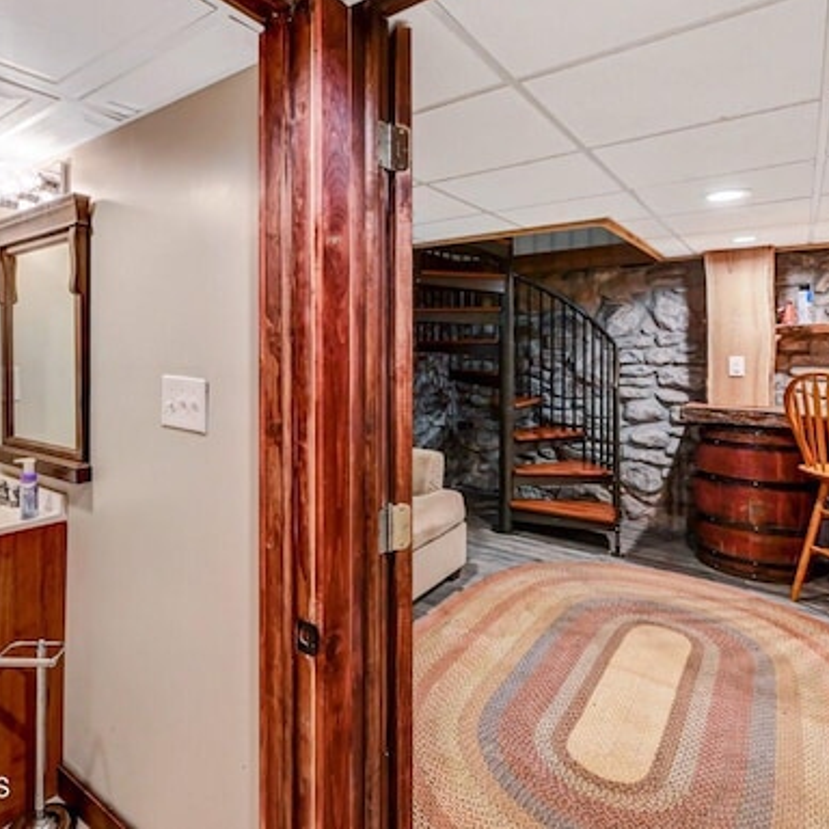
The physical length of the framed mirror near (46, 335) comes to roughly 0.86 m.
